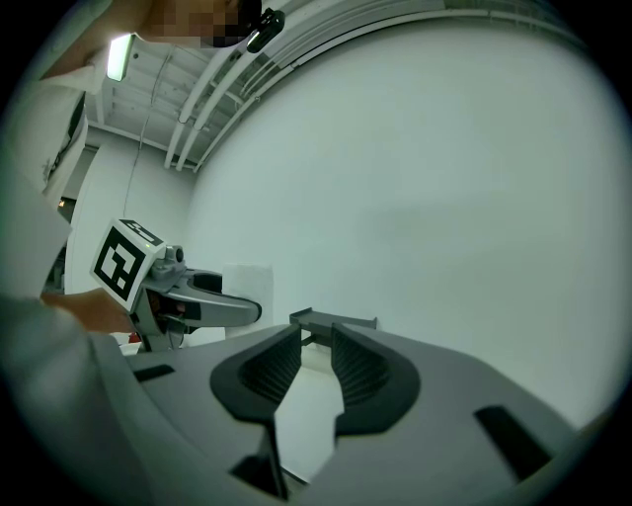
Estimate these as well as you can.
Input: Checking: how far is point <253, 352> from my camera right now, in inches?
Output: roughly 2.5 in
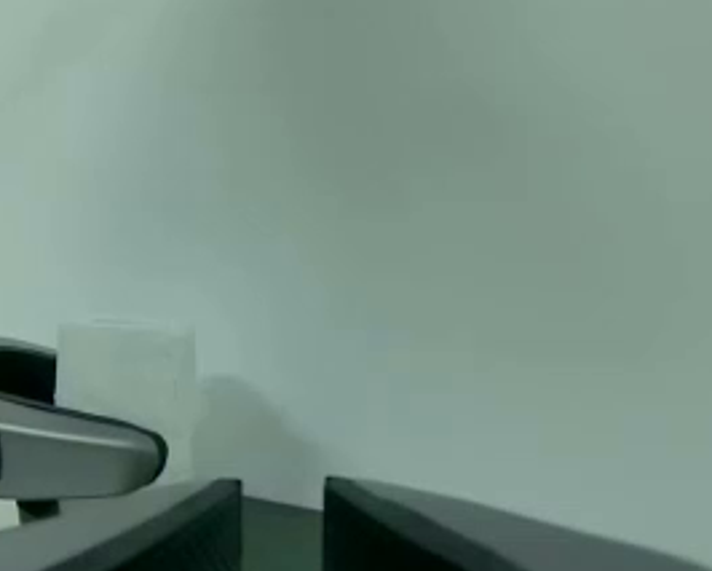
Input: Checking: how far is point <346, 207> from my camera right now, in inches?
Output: roughly 8.3 in
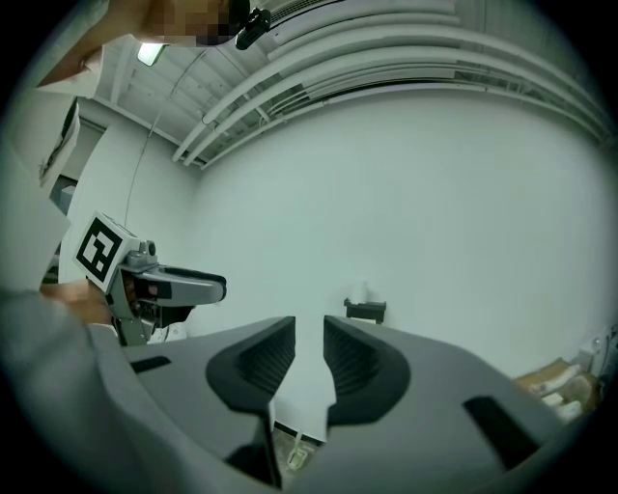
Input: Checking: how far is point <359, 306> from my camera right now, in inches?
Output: roughly 20.4 in
